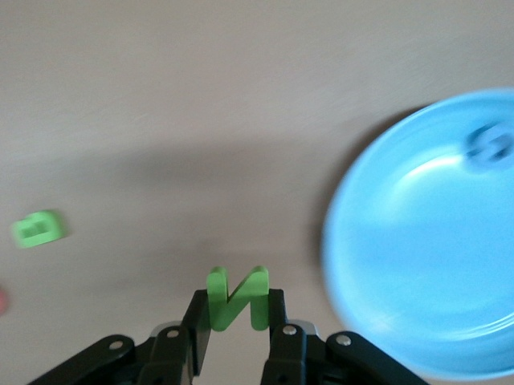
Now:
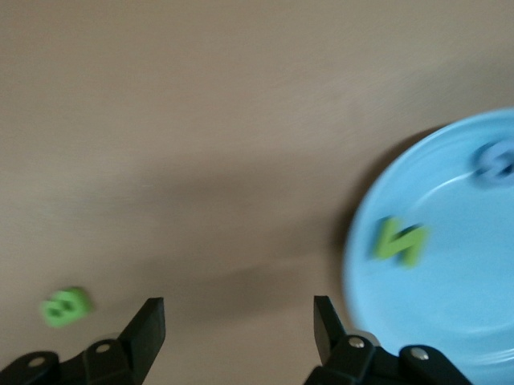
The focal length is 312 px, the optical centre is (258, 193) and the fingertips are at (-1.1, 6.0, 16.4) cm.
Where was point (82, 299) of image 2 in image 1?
[57, 221]
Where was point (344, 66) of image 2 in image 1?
[358, 27]
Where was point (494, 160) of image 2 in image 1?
[489, 143]
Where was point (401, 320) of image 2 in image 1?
[372, 292]
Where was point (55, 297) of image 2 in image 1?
[30, 217]
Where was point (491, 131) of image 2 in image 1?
[490, 113]
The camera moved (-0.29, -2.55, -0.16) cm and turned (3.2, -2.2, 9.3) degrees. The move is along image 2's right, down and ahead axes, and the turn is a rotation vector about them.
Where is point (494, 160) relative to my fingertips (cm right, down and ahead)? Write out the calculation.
In image 1: (489, 143)
Lens distortion: small
With the camera's turn undone = (489, 143) rotated by (-3.2, 2.2, -9.3) degrees = (495, 121)
Parallax in y = 121 - 160 = -39 px
Pixels from centre = 121 - 193 = -72 px
Depth = (focal length * move down - pixels from centre * move ahead) / parallax = (312 * (-2.55) - (-72) * (-0.16)) / (-39) = (-795.6 - 11.52) / (-39) = -807.12 / (-39) = 20.7 cm
Right of the camera = (x - centre x) * depth / focal length = (494 - 258) * 20.7 / 312 = 15.7 cm
Down from the camera = (y - centre y) * depth / focal length = (160 - 193) * 20.7 / 312 = -2.2 cm
From the fingertips = (right, down, depth) - fingertips = (15.7, -2.2, 20.7) - (-1.1, 6.0, 16.4) = (16.8, -8.2, 4.3) cm
Is that point where the fingertips would close? no
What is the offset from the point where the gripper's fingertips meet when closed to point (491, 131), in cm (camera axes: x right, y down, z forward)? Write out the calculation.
In image 1: (490, 113)
Lens distortion: small
With the camera's turn undone = (490, 113) rotated by (-3.2, 2.2, -9.3) degrees = (490, 92)
Parallax in y = 92 - 131 = -39 px
Pixels from centre = 92 - 193 = -101 px
Depth = (focal length * move down - pixels from centre * move ahead) / parallax = (312 * (-2.55) - (-101) * (-0.16)) / (-39) = (-795.6 - 16.16) / (-39) = -811.76 / (-39) = 20.8 cm
Right of the camera: about 15.7 cm
Down from the camera: about -4.2 cm
From the fingertips = (right, down, depth) - fingertips = (15.7, -4.2, 20.8) - (-1.1, 6.0, 16.4) = (16.8, -10.2, 4.4) cm
Is that point where the fingertips would close? no
